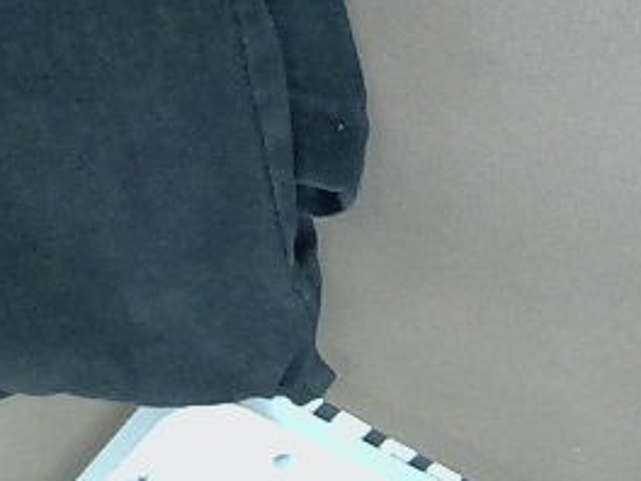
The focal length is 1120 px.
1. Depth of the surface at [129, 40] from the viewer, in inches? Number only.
10.0
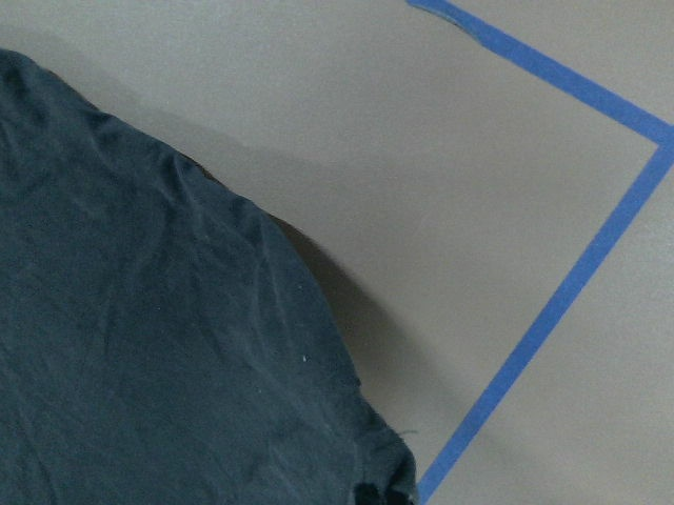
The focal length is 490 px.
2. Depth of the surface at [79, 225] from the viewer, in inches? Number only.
11.2
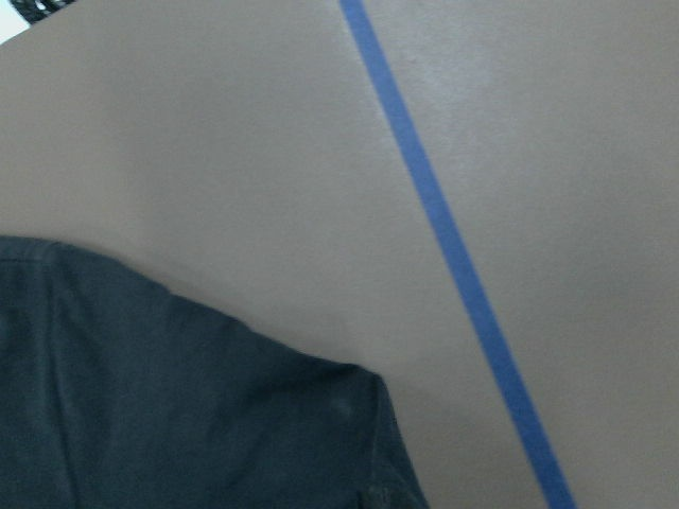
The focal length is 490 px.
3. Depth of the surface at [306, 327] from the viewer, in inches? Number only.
8.6
